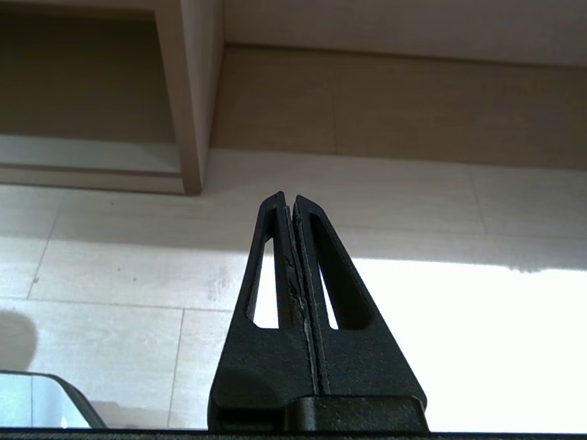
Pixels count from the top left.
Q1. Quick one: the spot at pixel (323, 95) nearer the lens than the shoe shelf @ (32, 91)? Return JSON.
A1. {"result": false}

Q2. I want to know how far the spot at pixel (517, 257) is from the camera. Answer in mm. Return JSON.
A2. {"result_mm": 840}

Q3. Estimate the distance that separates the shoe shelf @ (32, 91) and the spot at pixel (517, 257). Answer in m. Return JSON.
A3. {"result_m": 1.093}

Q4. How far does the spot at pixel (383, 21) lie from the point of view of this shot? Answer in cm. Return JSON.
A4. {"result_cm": 105.1}

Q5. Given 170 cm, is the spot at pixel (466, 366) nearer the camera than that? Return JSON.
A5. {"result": true}

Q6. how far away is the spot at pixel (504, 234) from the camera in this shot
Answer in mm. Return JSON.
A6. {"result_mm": 865}

